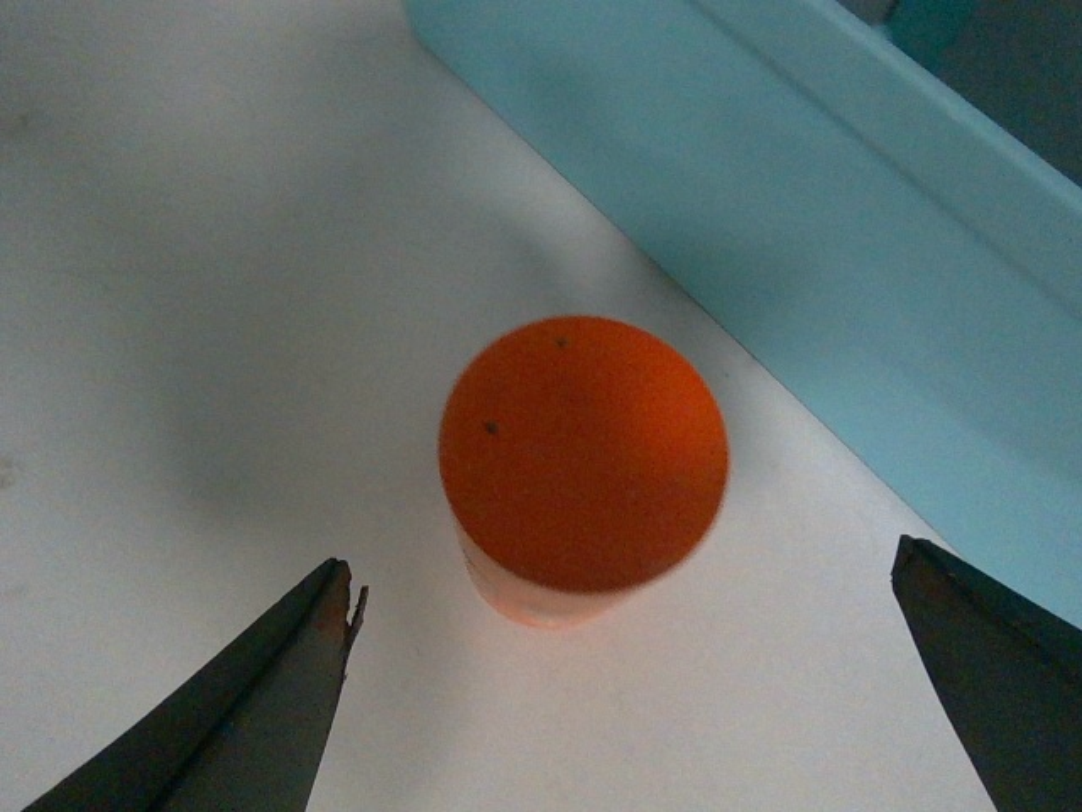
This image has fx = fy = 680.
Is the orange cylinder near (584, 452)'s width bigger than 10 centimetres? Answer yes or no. No
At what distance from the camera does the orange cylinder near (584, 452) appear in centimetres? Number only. 10.3
